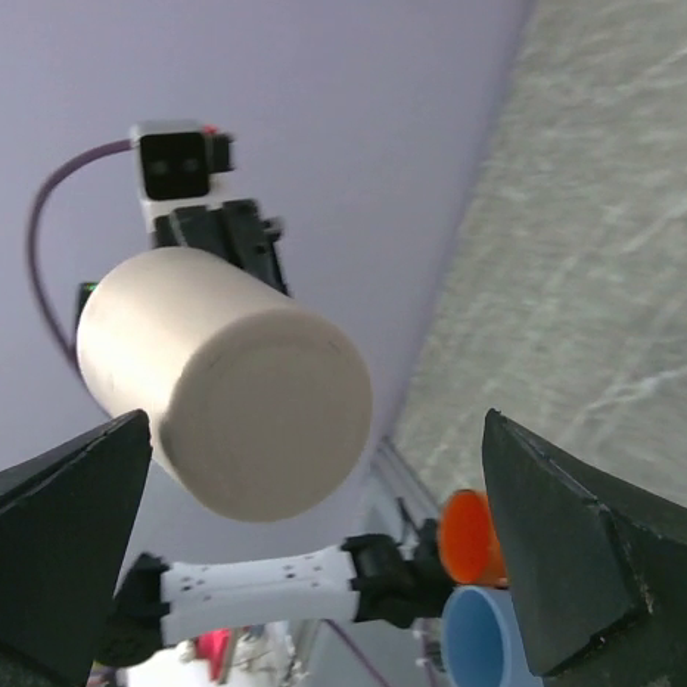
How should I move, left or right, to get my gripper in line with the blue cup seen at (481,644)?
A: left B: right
B

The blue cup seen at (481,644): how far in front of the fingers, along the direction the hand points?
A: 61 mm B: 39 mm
B

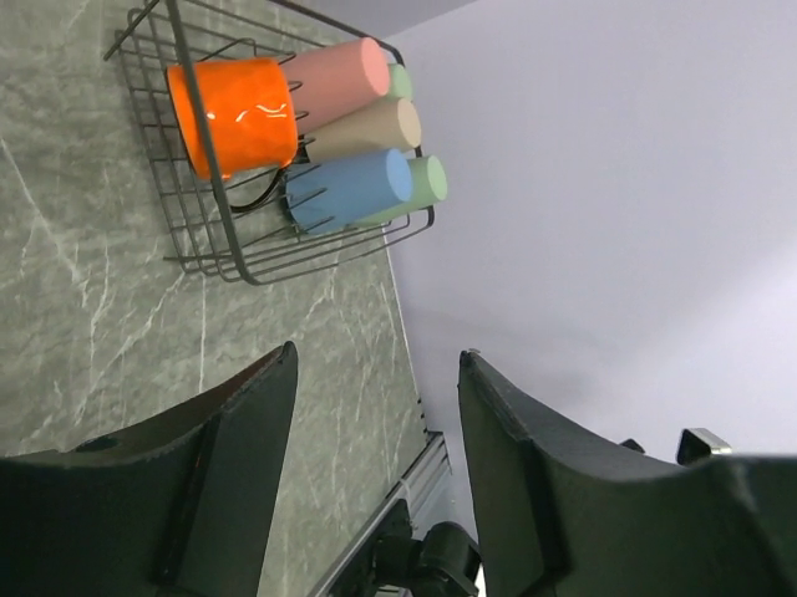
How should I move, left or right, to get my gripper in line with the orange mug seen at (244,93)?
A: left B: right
A

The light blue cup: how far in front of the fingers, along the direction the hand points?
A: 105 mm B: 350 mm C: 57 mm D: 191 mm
B

